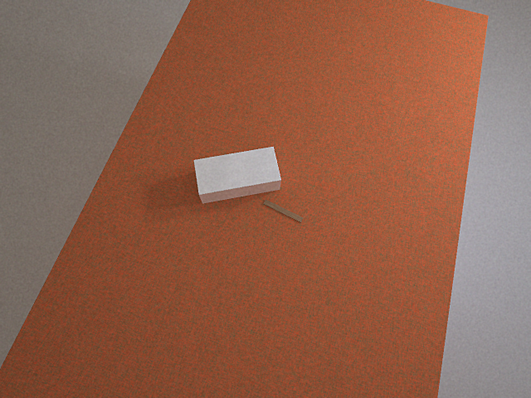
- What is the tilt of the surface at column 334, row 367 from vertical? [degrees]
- 90°
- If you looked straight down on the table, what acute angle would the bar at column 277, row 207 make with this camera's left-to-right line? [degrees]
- 27°
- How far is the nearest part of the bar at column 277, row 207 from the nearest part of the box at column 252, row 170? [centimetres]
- 2.1 centimeters
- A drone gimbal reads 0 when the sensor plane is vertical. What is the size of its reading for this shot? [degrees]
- 70°
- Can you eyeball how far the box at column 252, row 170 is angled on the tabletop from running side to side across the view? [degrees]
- 11°
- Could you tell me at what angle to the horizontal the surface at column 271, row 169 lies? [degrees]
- 0°
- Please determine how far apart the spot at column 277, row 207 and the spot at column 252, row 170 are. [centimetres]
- 11.9 centimeters
